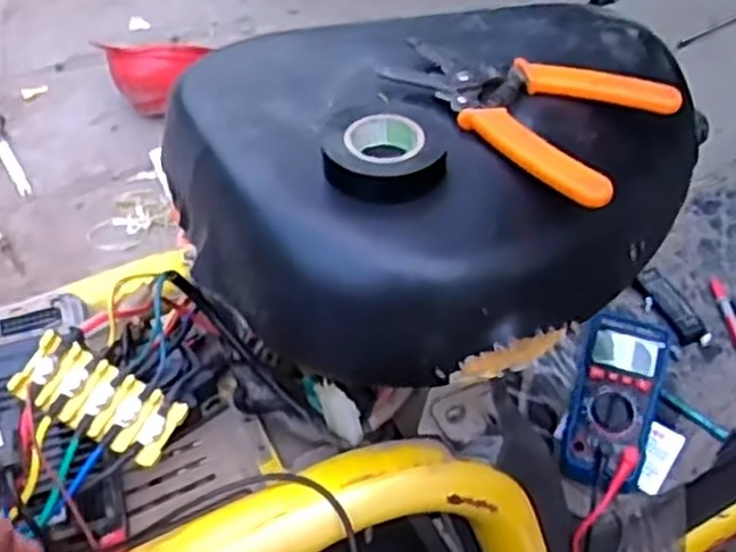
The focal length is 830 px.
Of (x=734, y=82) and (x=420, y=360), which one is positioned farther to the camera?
(x=734, y=82)

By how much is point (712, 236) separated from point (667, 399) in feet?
0.676

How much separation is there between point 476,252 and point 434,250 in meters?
0.020

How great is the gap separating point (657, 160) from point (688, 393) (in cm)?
32.2

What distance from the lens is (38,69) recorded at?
5.993ft

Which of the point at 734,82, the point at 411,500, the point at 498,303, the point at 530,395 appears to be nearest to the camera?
the point at 498,303

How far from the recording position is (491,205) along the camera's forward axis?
1.322 ft

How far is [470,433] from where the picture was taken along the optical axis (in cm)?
50.6

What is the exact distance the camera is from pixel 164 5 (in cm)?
195.9

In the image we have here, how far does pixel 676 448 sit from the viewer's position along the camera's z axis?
64.8 cm

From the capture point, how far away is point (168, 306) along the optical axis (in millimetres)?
536

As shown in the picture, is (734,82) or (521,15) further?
(734,82)

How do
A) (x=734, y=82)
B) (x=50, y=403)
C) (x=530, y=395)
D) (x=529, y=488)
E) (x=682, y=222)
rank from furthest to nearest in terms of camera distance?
(x=734, y=82)
(x=682, y=222)
(x=530, y=395)
(x=529, y=488)
(x=50, y=403)

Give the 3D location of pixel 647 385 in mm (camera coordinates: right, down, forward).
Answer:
(218, 85, 644)

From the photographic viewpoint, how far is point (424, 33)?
48.6 cm

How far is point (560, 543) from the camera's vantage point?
0.629 meters

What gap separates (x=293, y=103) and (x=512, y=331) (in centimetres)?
17.4

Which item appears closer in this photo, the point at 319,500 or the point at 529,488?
the point at 319,500

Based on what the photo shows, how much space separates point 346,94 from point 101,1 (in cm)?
176.9

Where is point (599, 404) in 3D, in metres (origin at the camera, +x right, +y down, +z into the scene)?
(0.180, 0.100, 0.646)

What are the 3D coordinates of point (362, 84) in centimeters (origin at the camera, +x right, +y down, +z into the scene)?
(-0.3, -10.7, 45.7)

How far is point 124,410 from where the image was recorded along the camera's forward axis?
1.425ft

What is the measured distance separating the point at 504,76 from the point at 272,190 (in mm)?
142
